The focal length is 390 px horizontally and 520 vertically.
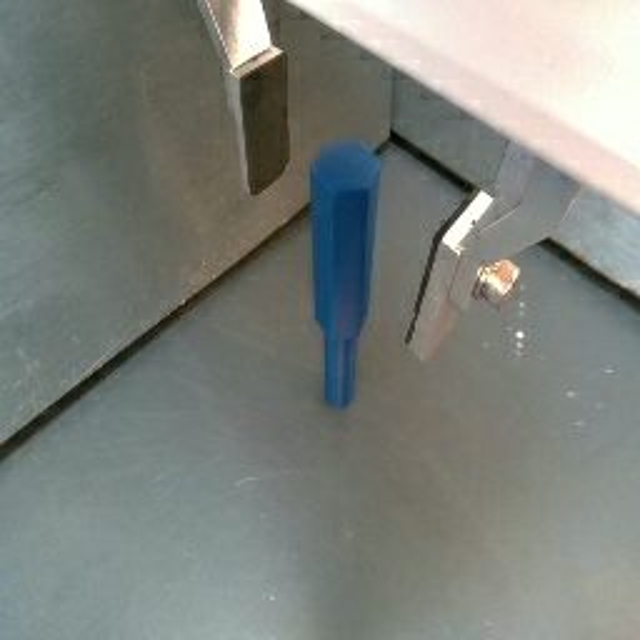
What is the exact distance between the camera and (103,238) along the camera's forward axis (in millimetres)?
201

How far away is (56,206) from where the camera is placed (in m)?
0.19

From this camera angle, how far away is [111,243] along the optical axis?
7.97 inches

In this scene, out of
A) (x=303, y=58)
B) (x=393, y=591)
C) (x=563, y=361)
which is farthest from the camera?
(x=303, y=58)

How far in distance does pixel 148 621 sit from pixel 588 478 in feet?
0.63

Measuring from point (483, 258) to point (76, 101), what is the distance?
0.654ft

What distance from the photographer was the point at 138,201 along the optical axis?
0.21m

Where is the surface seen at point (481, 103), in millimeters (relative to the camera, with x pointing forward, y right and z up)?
(70, 31, 30)

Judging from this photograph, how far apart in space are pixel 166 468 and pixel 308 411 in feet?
0.23

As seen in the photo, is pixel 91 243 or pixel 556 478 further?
pixel 91 243

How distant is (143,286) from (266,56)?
127mm

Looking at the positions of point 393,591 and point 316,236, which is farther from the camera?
point 393,591

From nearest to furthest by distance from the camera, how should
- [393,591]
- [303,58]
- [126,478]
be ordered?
[393,591]
[126,478]
[303,58]

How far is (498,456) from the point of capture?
18.1 cm

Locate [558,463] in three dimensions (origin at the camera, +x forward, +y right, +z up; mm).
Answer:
(178, 113, -49)

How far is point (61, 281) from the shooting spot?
19.2cm

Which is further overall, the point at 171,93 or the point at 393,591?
the point at 171,93

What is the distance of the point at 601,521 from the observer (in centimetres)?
16.5

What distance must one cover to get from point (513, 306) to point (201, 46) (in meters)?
0.21

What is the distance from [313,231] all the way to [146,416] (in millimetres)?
121

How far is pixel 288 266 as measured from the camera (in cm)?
24.4

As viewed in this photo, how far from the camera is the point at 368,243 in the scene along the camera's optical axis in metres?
0.13

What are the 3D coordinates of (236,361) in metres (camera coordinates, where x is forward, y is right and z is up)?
(0.211, -0.041, -0.016)
